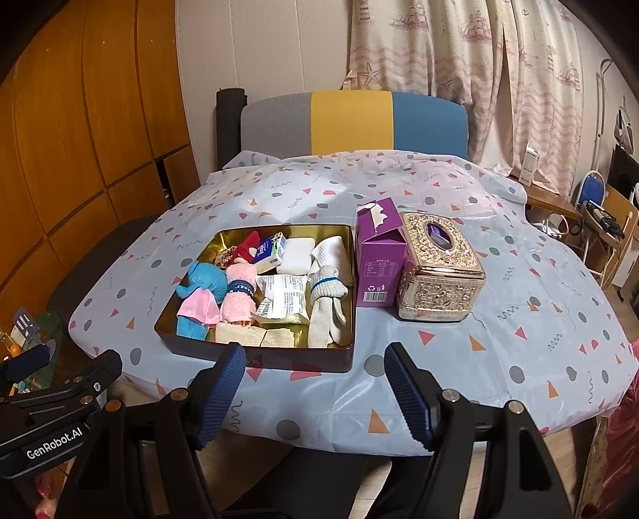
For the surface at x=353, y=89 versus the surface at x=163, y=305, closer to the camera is the surface at x=163, y=305.
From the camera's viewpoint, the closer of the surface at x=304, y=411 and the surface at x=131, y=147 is the surface at x=304, y=411.
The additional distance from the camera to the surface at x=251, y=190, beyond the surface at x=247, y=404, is 17.7 in.
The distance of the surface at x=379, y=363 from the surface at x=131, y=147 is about 55.7 in.
